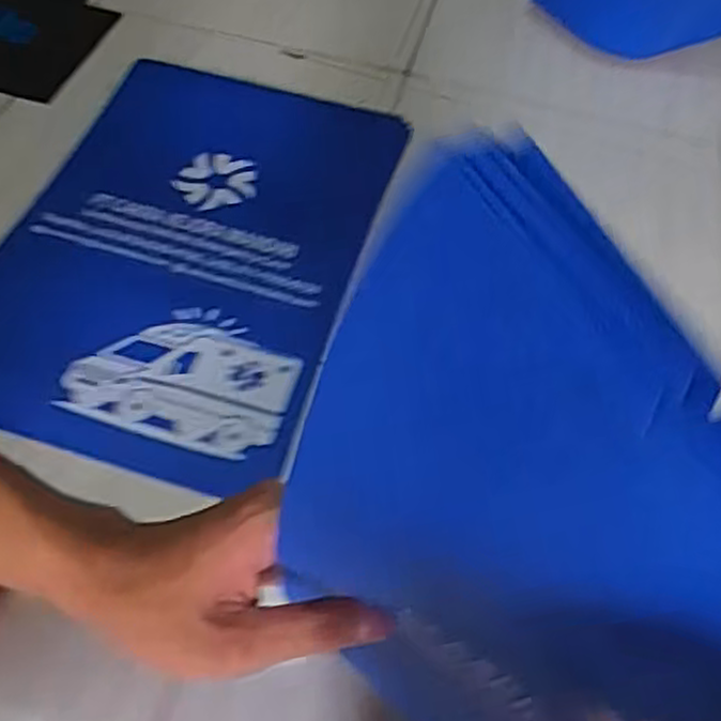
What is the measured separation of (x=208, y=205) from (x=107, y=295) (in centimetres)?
12.7

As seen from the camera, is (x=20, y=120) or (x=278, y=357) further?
(x=20, y=120)

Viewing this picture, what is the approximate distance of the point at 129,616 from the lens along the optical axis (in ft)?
1.180

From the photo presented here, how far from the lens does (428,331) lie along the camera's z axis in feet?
0.711

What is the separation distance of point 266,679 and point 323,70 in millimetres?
664

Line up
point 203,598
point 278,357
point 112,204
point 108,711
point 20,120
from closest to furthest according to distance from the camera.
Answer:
point 203,598 → point 108,711 → point 278,357 → point 112,204 → point 20,120

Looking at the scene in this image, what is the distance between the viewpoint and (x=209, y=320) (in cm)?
68.9

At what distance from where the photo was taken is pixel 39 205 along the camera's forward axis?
2.450ft

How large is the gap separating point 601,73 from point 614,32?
0.052 meters

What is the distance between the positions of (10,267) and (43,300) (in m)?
0.056

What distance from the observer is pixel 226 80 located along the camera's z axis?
87.5 centimetres

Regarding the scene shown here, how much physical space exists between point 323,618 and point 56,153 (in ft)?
2.099

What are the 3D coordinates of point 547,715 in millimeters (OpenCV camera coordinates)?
(65, 121, 305)

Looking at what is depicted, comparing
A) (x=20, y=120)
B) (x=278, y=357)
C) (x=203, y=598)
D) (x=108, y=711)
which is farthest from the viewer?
(x=20, y=120)

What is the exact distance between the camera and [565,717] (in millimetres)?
297

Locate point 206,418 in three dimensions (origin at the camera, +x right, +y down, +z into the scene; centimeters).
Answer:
(-12.2, 4.2, 64.3)

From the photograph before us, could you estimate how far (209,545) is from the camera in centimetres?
35.2

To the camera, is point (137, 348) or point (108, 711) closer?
point (108, 711)

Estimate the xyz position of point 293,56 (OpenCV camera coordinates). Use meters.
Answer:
(-0.082, -0.370, 0.916)

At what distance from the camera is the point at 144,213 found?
0.739 m

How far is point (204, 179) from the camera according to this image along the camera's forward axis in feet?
2.541

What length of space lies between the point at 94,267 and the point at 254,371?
18.6 centimetres
